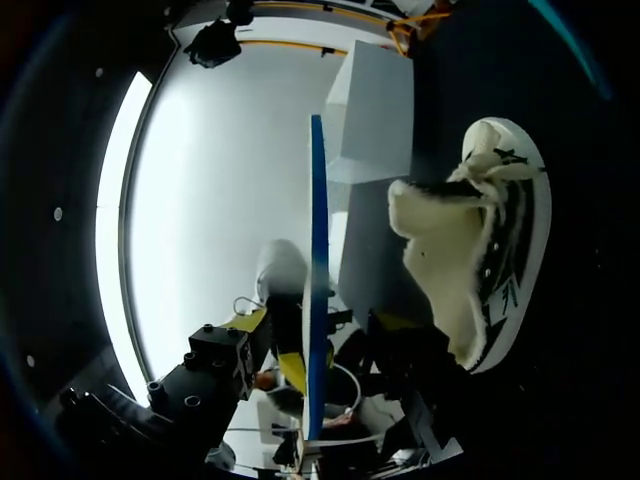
Depth reading at the insole at 317,250? Answer in a sentence.
Answer: From the lens, the insole at 317,250 is about 7.9 cm away.
Is the point at 273,295 out past 56 cm from the camera?
Answer: no
Tell me if the point at 287,190 is nearer to the camera than 290 cm.
Answer: yes
I want to know how far the point at 301,129 is from the camera. Answer in a sentence.
Answer: The range from the camera to the point at 301,129 is 150.7 cm.
Quick one: depth of the point at 290,292? Answer in a sentence.
Answer: The point at 290,292 lies at roughly 24.5 cm from the camera.
